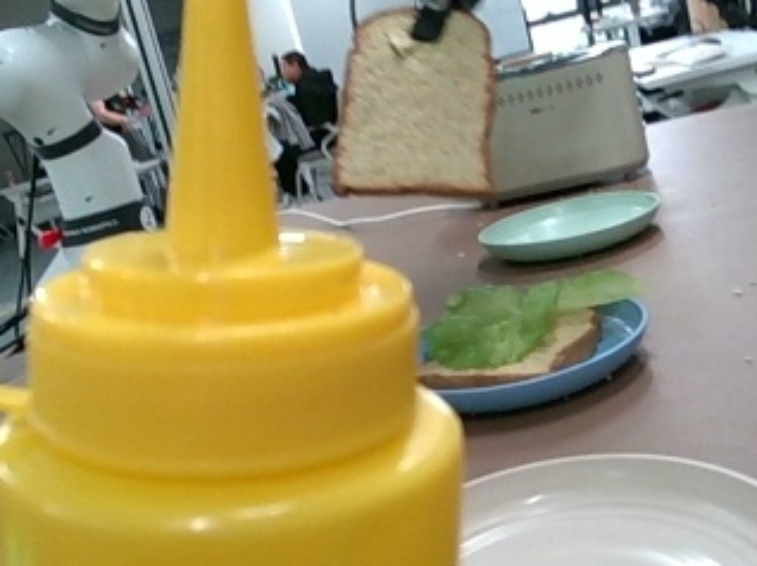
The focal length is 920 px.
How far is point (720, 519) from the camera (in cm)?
40.4
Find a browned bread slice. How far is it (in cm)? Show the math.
Pixel: (420, 101)
Edges: (343, 100), (493, 105)
Apparent size = sqrt((493 - 343)**2 + (105 - 100)**2) = 150 px
Actual size ~ 12.5 cm
Depth = focal length * actual size / apparent size = 920 * 12.5 / 150 = 76.7 cm
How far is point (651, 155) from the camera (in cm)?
138.8
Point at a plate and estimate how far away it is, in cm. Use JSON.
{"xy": [601, 562], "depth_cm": 41.3}
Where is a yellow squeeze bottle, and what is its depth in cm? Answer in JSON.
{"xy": [224, 481], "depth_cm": 8.0}
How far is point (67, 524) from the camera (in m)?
0.079
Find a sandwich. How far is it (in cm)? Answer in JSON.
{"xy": [498, 336], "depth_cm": 67.2}
